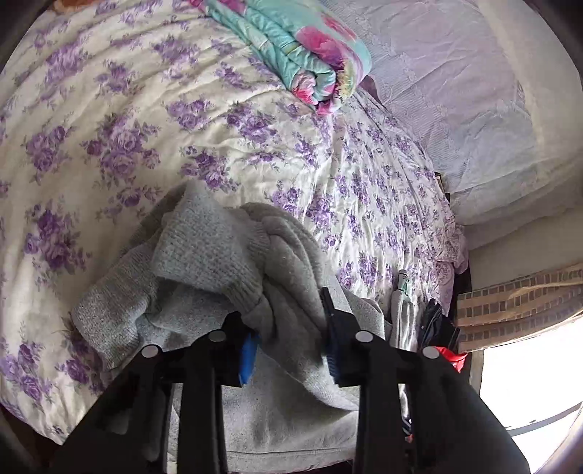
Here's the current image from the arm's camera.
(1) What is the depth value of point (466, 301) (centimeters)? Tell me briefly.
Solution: I'd say 75.5 centimetres.
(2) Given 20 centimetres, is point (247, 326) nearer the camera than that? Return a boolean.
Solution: true
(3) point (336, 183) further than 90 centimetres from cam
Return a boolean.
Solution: false
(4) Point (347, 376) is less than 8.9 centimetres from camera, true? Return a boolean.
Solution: true
